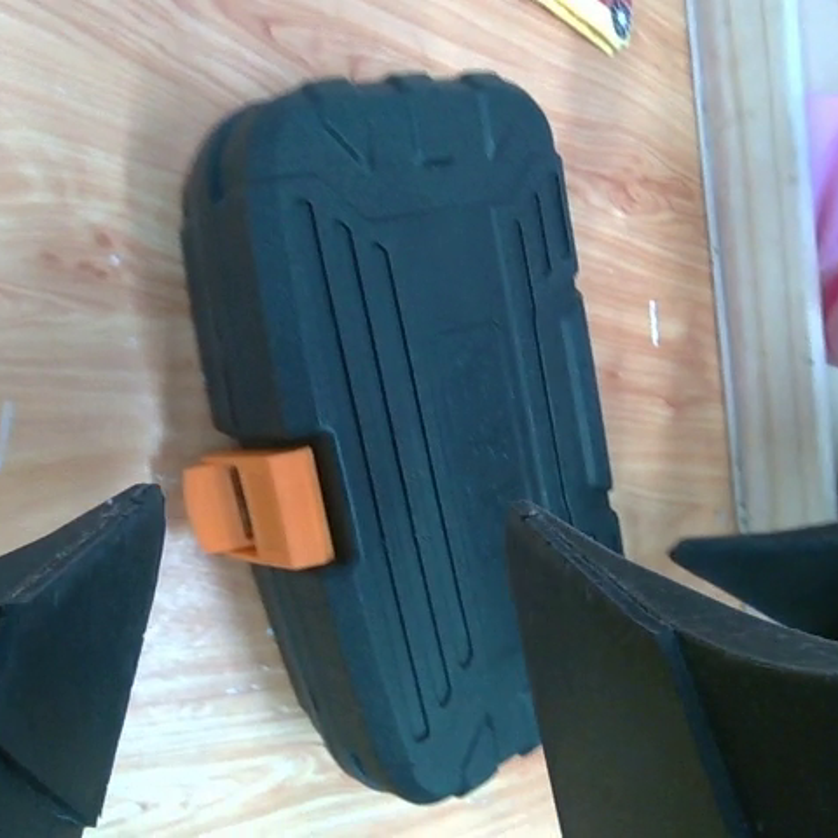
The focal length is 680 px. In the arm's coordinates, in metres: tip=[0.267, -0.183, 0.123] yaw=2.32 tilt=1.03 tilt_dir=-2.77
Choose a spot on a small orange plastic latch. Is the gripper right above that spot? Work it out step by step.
Small orange plastic latch: pixel (255, 501)
Spot straight below the gripper: (189, 489)
Offset right in the picture ≈ 0.013 m
Offset up in the picture ≈ -0.002 m
Picture right, in the arm's axes = (cos(yaw), sin(yaw)) = (cos(2.32), sin(2.32)) = (-0.681, 0.732)
Picture up, in the arm's axes = (-sin(yaw), cos(yaw)) = (-0.732, -0.681)
Move = offset right × picture right + offset up × picture up = 0.013 × (-0.681, 0.732) + (-0.002) × (-0.732, -0.681) = (-0.007, 0.011) m
New position = tip + move = (0.267, -0.183) + (-0.007, 0.011) = (0.260, -0.172) m
Length of the move = √((-0.007)² + 0.011²) = 0.013 m
Lined up (within 0.02 m)? 0.013 < 0.02, so yes
